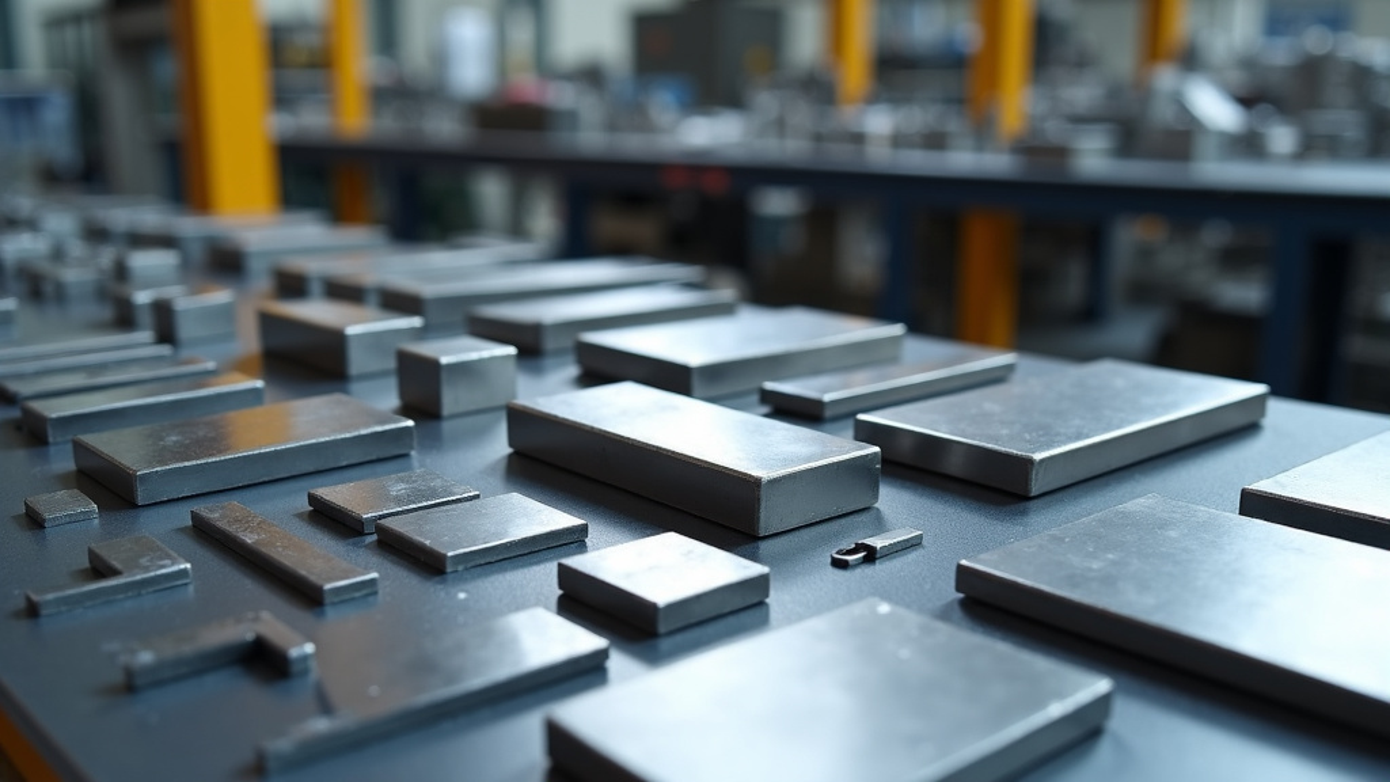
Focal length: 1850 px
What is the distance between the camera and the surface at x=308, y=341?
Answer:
93.8 cm.
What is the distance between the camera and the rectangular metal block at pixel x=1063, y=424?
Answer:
73.9 cm.
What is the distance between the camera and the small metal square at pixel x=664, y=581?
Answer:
59.2 cm.
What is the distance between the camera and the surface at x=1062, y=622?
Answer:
58.2 cm.
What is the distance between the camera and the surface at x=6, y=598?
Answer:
60.9 cm.
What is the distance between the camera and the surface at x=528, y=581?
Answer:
61.9 cm.
